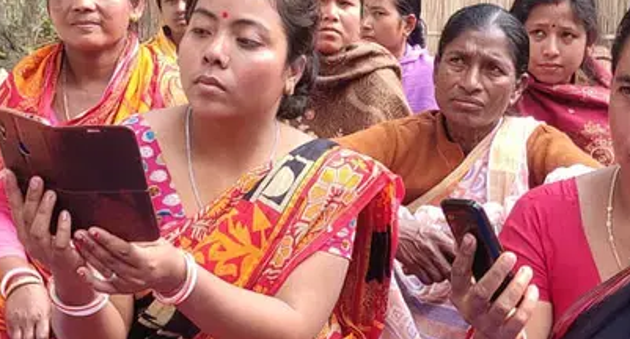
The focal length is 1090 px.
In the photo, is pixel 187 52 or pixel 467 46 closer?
pixel 187 52

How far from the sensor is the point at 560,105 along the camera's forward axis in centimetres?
462

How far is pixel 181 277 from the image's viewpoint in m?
2.45

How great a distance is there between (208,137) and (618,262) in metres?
1.20

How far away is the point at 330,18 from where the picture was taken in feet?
17.0

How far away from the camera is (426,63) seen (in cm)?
600

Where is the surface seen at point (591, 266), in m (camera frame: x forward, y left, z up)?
(2.50, -0.64, -0.22)

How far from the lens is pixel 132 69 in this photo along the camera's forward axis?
422cm

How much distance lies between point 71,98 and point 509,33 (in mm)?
1700

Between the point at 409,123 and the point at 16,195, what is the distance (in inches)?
74.5

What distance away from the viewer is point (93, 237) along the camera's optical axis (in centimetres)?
234

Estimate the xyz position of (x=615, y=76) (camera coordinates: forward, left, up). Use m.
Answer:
(2.50, -0.68, 0.21)

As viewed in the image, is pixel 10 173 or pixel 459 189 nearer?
pixel 10 173

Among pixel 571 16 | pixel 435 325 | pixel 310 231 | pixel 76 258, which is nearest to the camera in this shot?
pixel 76 258

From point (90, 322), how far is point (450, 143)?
67.7 inches

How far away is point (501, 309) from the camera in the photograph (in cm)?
210

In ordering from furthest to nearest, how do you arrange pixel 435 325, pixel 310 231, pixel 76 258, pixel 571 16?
pixel 571 16 → pixel 435 325 → pixel 310 231 → pixel 76 258

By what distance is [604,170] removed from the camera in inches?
105

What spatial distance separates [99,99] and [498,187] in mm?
1565

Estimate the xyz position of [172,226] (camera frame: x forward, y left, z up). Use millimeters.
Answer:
(3018, 396, -160)

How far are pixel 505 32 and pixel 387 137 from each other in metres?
0.56

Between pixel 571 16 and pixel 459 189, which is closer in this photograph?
pixel 459 189

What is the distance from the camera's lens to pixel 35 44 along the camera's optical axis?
12.1 m
